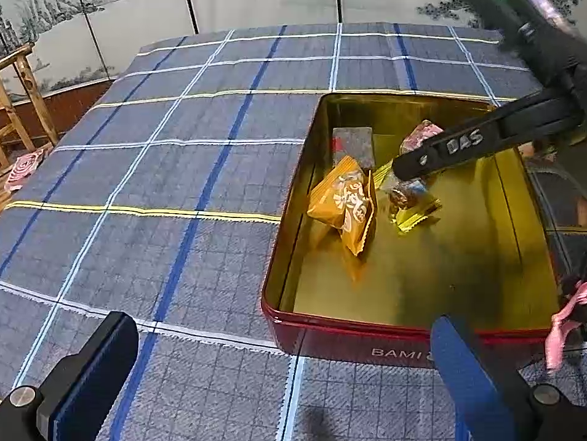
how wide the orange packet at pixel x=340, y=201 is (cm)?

The orange packet at pixel x=340, y=201: about 4.8cm.

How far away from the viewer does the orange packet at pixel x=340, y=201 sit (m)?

Maybe 0.271m.

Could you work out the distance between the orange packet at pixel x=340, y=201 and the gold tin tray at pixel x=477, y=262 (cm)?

I'd say 11.4cm.

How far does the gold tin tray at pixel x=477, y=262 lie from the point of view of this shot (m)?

That's 0.256m.

